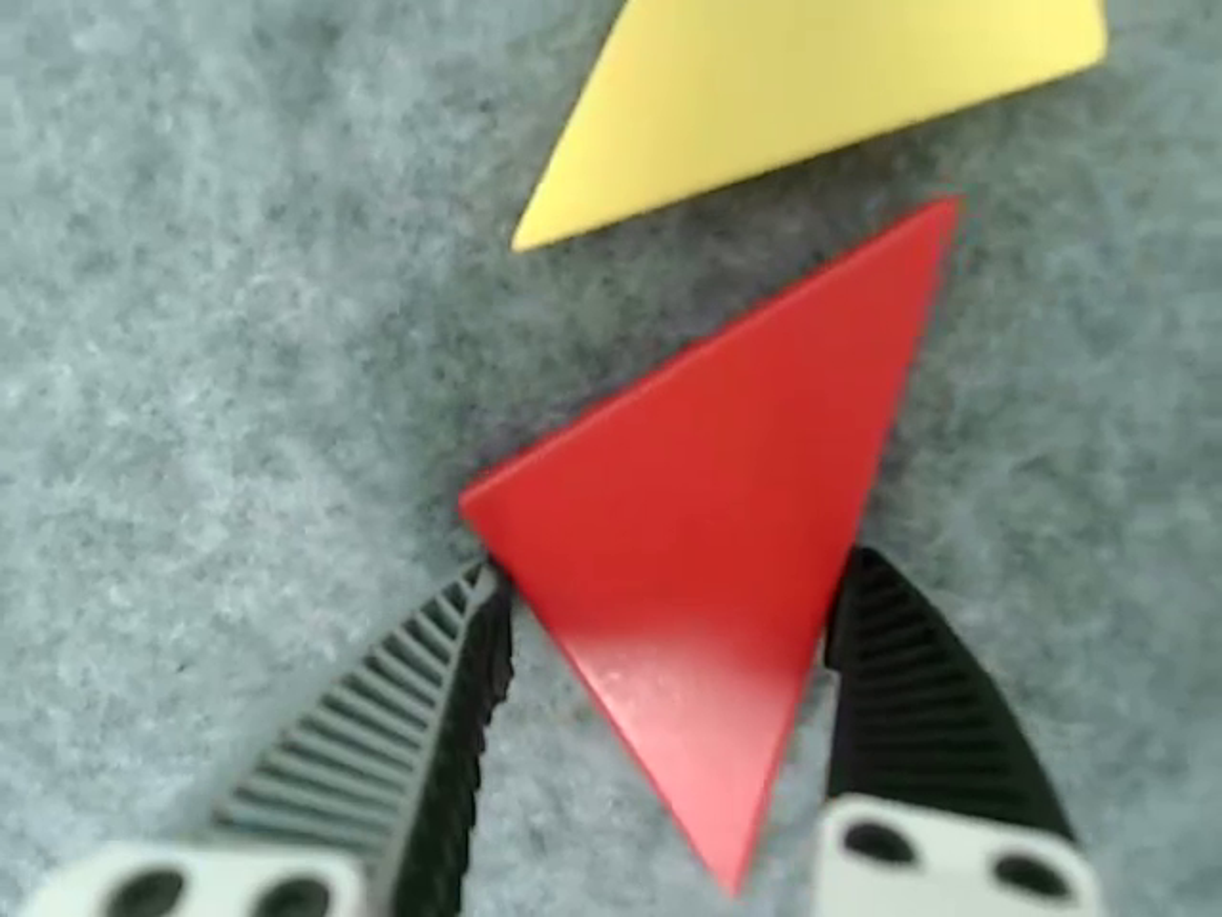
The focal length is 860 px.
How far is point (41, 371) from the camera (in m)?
0.13
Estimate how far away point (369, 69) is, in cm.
11.4
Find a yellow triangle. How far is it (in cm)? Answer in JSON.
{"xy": [711, 94], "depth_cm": 10.9}
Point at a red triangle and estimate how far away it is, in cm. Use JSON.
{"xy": [676, 530], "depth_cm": 11.7}
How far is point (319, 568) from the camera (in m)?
0.14
